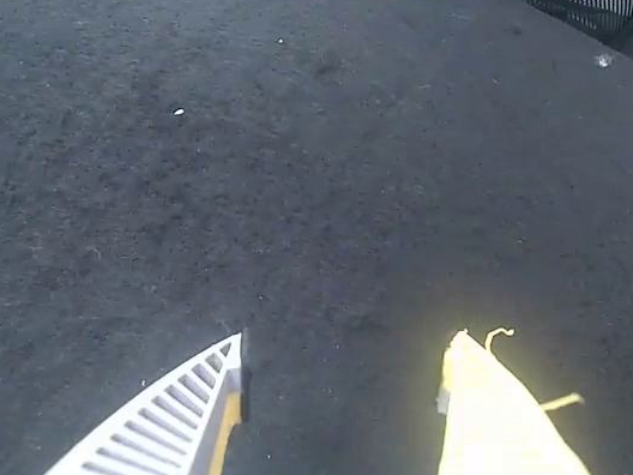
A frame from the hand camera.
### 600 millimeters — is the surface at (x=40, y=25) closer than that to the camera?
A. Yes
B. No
A

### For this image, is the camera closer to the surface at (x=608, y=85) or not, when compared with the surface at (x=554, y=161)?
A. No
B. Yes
A

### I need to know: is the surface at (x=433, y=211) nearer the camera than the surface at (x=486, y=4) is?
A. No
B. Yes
B

